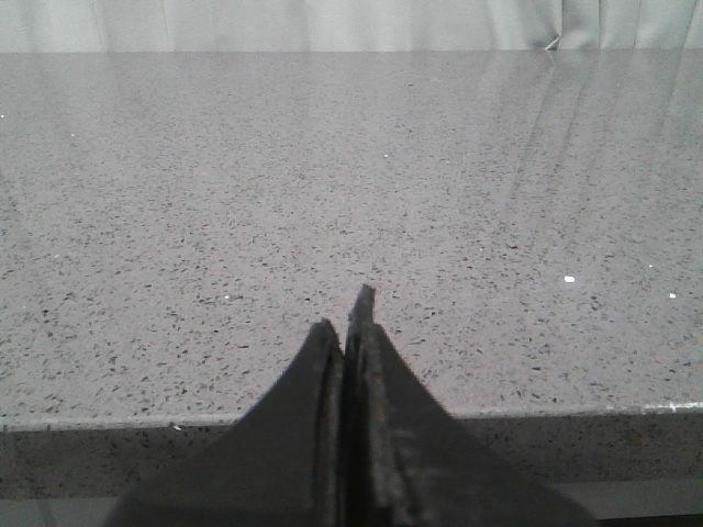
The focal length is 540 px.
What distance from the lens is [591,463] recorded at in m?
0.194

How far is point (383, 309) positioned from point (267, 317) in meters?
0.051

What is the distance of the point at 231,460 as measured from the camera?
63mm

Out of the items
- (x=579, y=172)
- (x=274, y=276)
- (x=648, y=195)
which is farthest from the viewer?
(x=579, y=172)

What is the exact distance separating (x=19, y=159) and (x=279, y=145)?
18.7cm

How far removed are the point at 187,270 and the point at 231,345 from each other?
0.064 meters

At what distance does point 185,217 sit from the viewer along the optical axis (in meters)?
0.312

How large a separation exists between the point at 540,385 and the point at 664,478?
0.187ft

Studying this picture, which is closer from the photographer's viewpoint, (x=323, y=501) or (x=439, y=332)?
(x=323, y=501)

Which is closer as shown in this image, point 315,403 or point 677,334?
point 315,403

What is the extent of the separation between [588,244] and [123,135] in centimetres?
35.5

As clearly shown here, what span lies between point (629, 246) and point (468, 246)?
0.084 metres

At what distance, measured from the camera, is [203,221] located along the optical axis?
12.18 inches

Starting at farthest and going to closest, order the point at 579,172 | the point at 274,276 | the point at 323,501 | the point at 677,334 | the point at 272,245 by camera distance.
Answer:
the point at 579,172
the point at 272,245
the point at 274,276
the point at 677,334
the point at 323,501

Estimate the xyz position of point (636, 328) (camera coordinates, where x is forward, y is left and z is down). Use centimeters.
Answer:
(22.5, -11.8, 3.7)

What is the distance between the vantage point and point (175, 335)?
222 mm

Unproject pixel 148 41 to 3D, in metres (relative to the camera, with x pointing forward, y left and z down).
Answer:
(0.727, 0.273, -0.265)

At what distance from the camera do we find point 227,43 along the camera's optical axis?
73.0cm

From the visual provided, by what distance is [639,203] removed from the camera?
1.075 feet

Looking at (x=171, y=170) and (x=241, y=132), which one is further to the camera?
(x=241, y=132)

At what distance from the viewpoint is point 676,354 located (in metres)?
0.212

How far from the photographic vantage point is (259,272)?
10.31 inches

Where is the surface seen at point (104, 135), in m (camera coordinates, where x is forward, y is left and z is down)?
(0.438, 0.200, -0.084)
